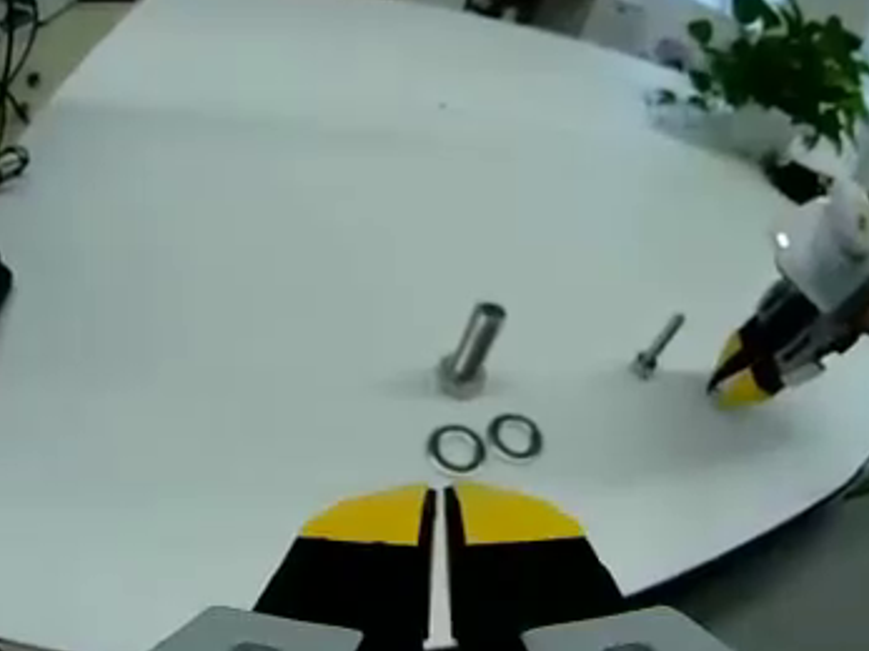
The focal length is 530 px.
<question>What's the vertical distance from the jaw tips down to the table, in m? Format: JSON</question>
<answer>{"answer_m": 0.156}</answer>
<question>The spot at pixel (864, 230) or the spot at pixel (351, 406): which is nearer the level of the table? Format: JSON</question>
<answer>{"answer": "spot at pixel (351, 406)"}</answer>
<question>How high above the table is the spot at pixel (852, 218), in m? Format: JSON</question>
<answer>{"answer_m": 0.200}</answer>
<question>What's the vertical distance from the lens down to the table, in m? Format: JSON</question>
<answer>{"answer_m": 0.271}</answer>
